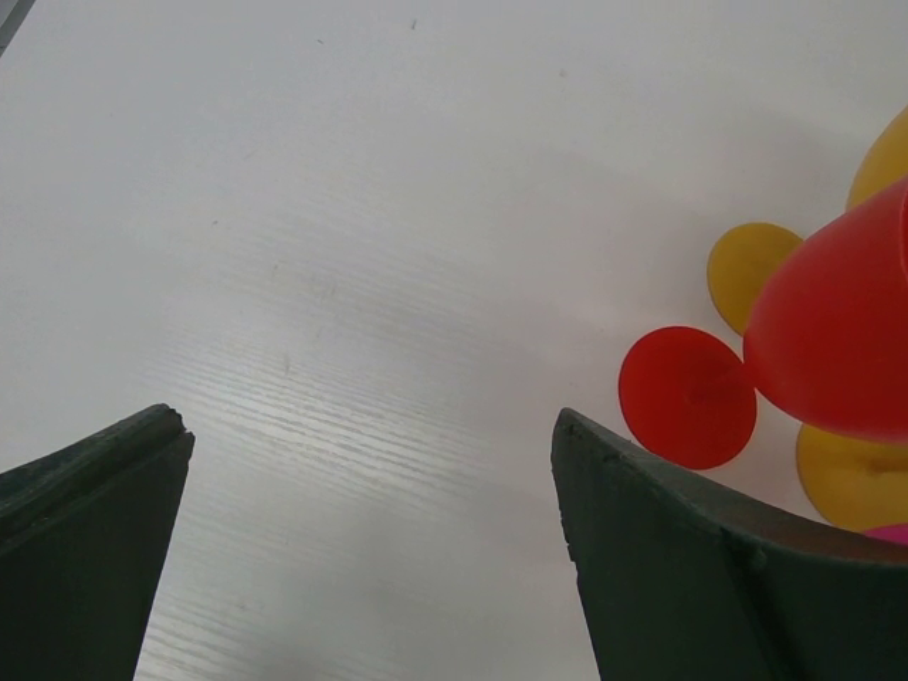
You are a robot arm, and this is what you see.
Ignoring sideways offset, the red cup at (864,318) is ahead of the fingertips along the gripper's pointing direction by 3 cm.
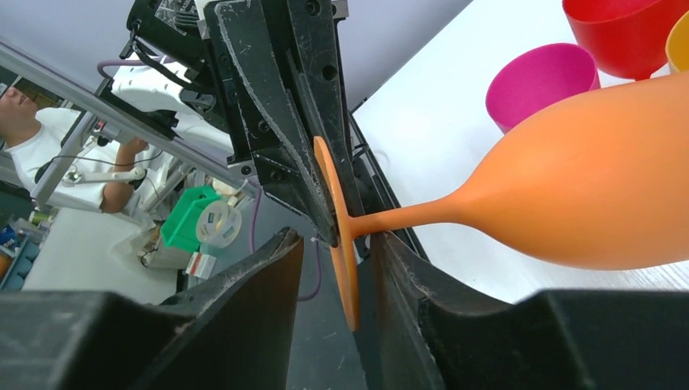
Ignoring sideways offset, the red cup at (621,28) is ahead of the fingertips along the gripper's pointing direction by 19 cm.
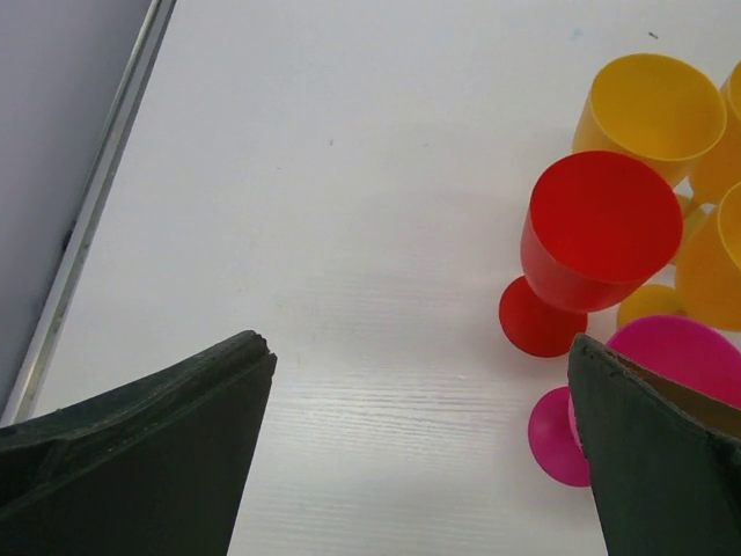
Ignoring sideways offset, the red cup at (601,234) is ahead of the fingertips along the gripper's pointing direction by 13 cm.
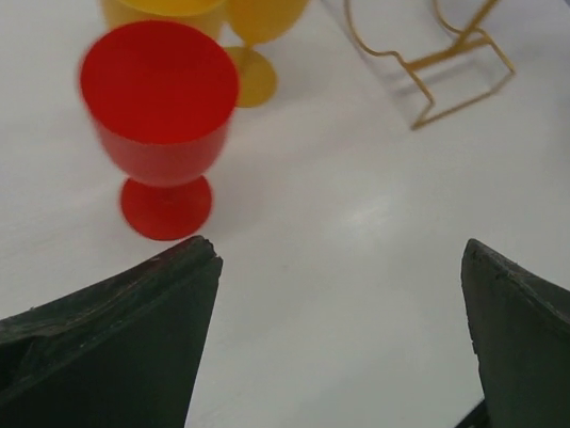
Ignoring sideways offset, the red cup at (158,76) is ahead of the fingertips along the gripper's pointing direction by 13 cm.
